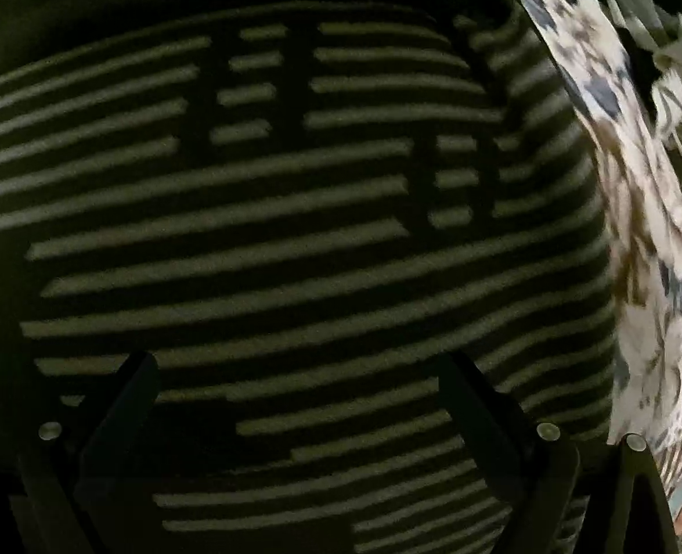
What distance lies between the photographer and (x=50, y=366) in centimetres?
11.1

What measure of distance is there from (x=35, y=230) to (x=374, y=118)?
16.6 cm

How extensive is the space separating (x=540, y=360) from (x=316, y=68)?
195mm

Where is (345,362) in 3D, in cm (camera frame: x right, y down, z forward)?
(0.2, 3.6, 14.5)

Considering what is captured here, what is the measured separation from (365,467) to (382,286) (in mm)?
84

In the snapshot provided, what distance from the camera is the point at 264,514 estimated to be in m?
0.132

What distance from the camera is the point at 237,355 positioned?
13.4 cm

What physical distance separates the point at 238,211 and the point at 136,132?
0.061 m

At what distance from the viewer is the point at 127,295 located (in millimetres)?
123

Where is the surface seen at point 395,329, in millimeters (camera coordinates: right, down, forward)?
(24, 23, 151)

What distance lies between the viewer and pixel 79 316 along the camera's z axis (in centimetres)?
11.6

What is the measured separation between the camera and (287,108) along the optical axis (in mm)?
144

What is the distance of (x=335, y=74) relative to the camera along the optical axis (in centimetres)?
15.1

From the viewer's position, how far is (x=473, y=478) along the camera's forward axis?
6.36 inches

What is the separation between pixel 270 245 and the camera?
5.49 inches

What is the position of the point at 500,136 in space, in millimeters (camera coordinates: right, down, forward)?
(91, -77, 173)

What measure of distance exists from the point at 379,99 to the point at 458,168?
0.051m

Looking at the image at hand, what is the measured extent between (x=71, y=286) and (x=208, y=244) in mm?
64

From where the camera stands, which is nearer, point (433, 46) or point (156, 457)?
point (156, 457)
